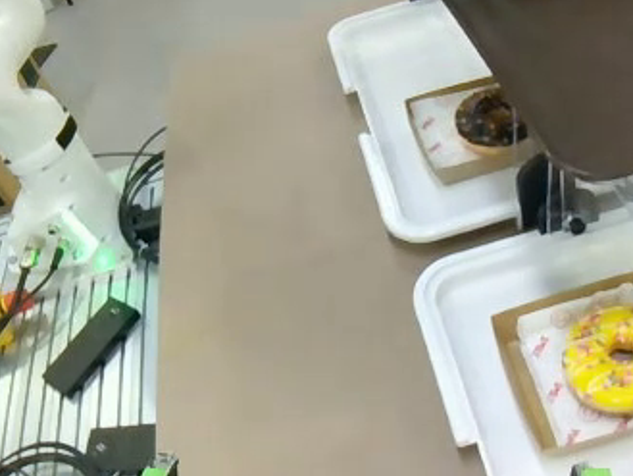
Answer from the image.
I want to know how far the white tray seen at [460, 328] is from the yellow donut seen at [624, 355]. Spell it out.
One hundred forty-three millimetres
Ranking pixel [25, 168] and the white tray seen at [460, 328] by distance from the camera, which comes out farther?
Pixel [25, 168]
What depth does the camera see the yellow donut seen at [624, 355] at? Spell it out.
Four hundred ninety-three millimetres
